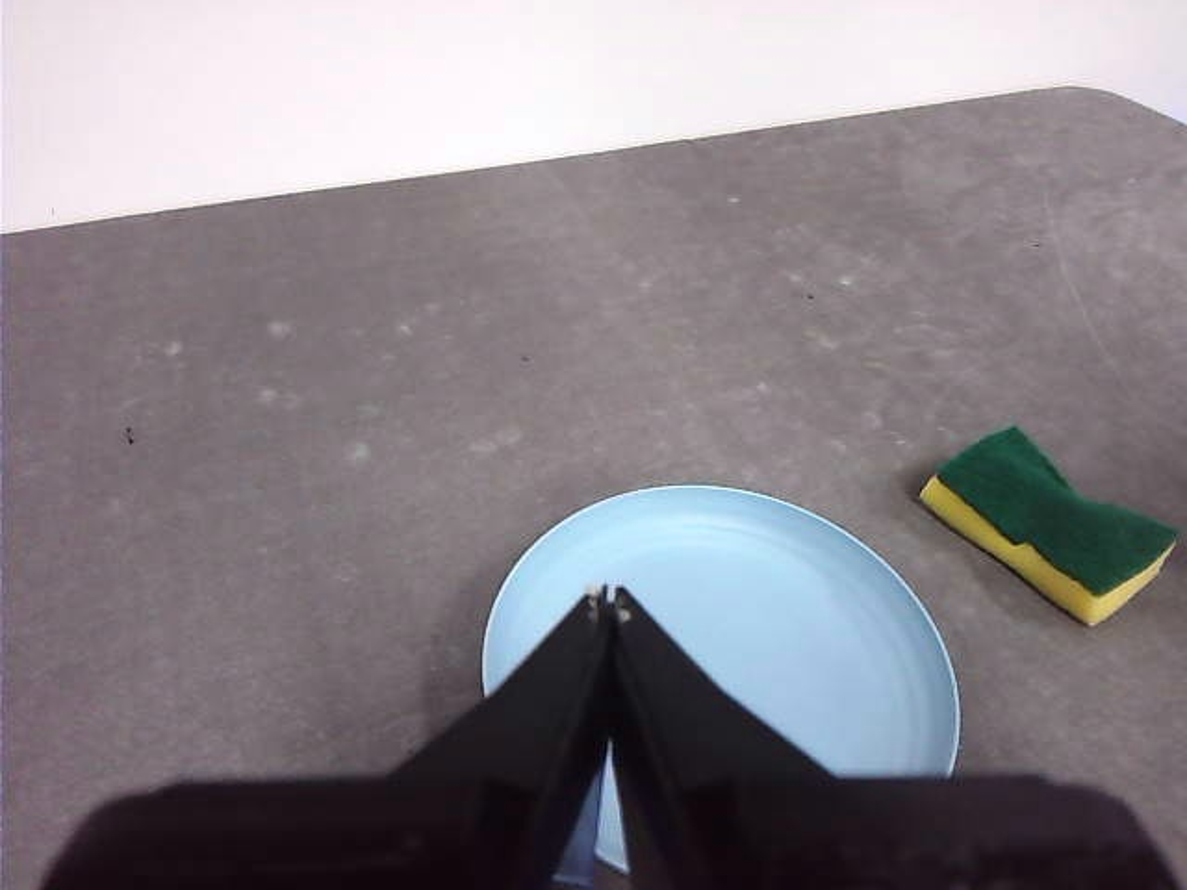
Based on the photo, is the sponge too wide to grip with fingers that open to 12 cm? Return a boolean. False
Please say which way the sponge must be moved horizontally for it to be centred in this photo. Left
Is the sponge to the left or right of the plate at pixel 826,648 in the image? Right
